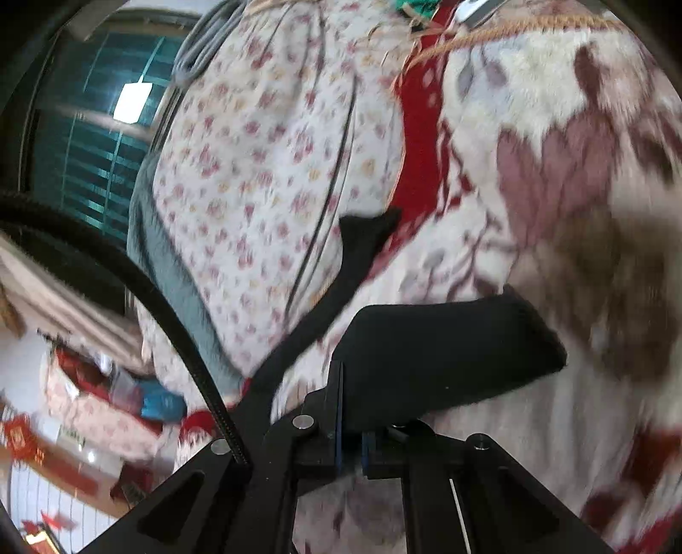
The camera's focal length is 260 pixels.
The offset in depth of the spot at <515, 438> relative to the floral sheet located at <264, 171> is -36.0cm.
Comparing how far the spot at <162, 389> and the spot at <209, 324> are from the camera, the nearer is the spot at <209, 324>.
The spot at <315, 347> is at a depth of 36.6cm.
